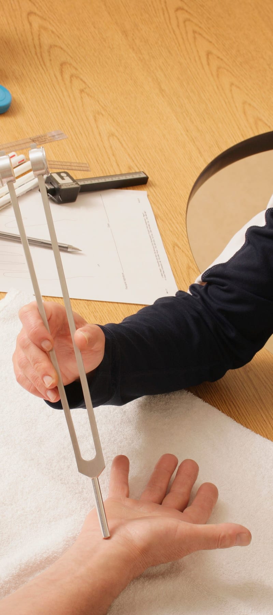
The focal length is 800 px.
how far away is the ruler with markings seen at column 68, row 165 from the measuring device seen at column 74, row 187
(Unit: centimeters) Straight line: 7 cm.
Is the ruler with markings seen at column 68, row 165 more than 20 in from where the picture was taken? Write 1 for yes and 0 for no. 1
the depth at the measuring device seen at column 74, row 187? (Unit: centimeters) Close to 95 cm.
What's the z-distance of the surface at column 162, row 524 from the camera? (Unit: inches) Somewhere near 27 in.
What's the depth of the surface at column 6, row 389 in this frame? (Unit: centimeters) Estimated at 78 cm.
